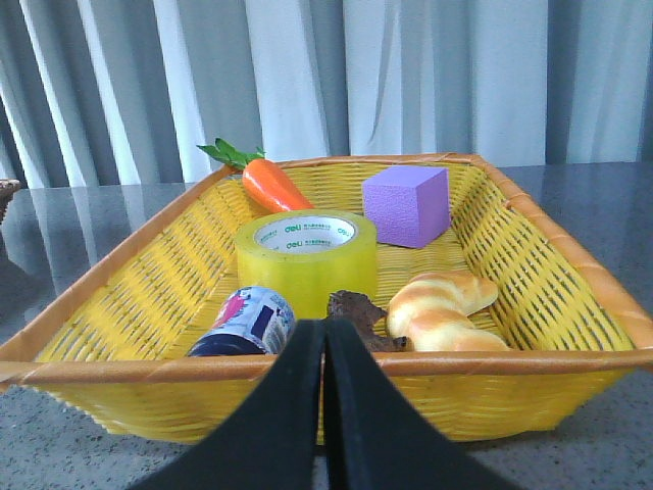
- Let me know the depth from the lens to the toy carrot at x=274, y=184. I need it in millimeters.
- 513 mm.
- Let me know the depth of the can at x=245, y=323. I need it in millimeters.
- 281 mm.
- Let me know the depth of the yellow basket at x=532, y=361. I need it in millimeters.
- 189 mm.
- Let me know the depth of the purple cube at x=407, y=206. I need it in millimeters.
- 452 mm.
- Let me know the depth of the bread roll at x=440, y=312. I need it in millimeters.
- 280 mm.
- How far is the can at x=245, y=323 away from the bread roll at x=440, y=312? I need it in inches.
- 4.3 in.
